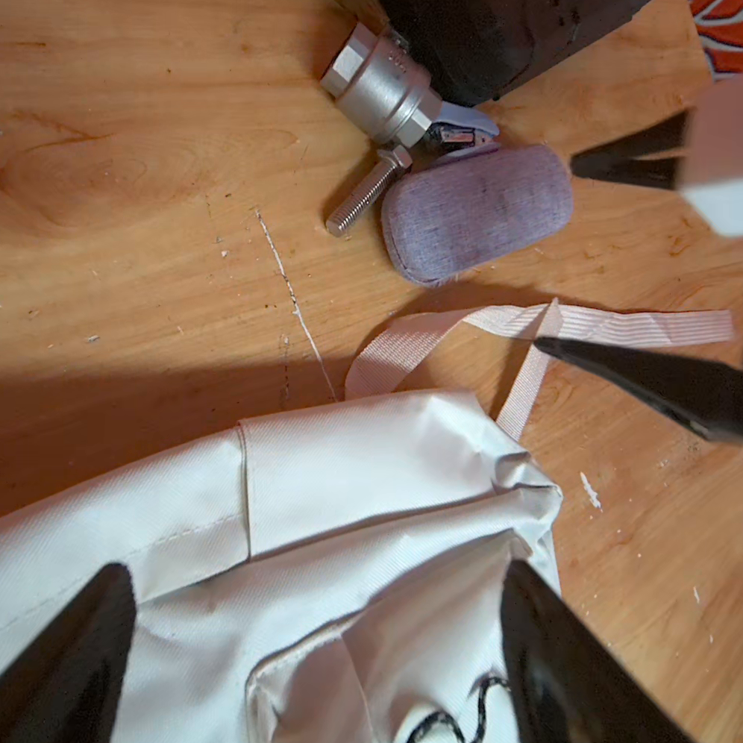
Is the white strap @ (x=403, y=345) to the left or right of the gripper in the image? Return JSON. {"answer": "right"}
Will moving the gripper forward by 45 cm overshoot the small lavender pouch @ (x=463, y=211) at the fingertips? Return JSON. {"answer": true}
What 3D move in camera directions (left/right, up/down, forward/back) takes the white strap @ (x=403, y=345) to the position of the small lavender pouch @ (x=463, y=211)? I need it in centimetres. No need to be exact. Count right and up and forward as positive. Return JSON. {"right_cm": 3, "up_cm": 7, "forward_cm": -1}
